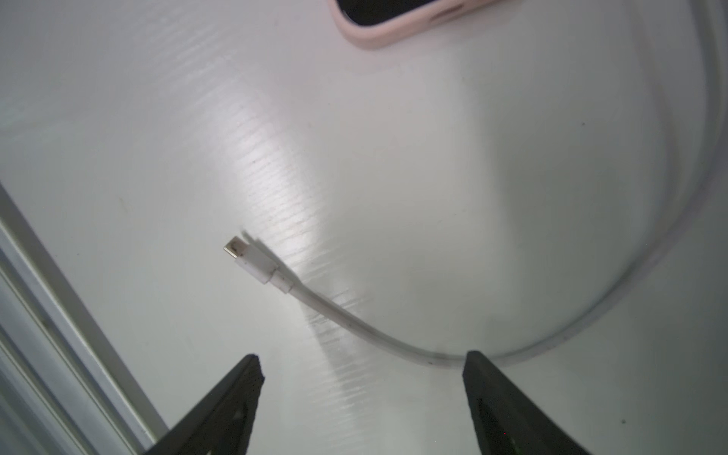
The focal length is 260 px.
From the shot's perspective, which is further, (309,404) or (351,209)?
(309,404)

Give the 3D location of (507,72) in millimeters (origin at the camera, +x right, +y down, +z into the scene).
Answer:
(57, -55, 99)

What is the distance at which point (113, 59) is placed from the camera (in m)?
0.11

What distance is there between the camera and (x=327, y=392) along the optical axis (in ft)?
0.44

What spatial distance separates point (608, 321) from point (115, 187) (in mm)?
237

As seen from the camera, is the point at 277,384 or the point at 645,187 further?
the point at 277,384

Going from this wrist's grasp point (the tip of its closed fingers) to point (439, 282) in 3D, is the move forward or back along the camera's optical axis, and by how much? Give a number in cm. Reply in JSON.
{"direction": "forward", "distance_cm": 2.3}

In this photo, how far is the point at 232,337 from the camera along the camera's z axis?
132 mm

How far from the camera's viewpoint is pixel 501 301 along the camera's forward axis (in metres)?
0.12

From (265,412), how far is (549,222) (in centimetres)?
16.8

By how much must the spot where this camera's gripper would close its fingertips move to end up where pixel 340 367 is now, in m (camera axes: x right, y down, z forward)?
(-0.011, 0.018, 0.036)

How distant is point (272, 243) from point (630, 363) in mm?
179

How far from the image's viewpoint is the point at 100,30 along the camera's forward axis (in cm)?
10.5

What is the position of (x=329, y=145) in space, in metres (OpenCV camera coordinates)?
(-0.013, -0.031, 0.109)

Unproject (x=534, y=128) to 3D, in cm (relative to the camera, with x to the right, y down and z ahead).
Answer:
(7.0, -3.6, 10.3)

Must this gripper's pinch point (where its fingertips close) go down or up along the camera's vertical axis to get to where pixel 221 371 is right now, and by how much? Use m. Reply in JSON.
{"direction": "down", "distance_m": 0.023}

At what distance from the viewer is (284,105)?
0.11 meters

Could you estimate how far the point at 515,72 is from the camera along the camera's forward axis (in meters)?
0.10

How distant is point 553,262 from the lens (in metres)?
0.11

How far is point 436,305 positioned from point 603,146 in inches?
3.61

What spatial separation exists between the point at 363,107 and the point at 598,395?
0.17 metres

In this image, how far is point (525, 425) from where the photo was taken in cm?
6.3

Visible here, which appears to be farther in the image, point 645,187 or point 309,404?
point 309,404

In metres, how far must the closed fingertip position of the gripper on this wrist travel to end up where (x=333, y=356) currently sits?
0.04
